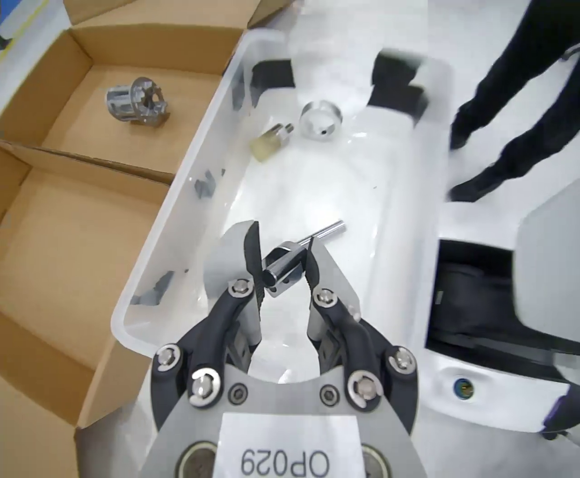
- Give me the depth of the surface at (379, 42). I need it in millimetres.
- 322 millimetres
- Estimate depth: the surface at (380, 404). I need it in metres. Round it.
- 0.06 metres
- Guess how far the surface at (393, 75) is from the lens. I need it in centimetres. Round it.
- 20 centimetres
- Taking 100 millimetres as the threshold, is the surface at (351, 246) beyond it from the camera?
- Yes
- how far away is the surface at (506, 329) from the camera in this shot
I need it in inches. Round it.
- 19 inches
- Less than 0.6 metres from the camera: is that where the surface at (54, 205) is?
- Yes
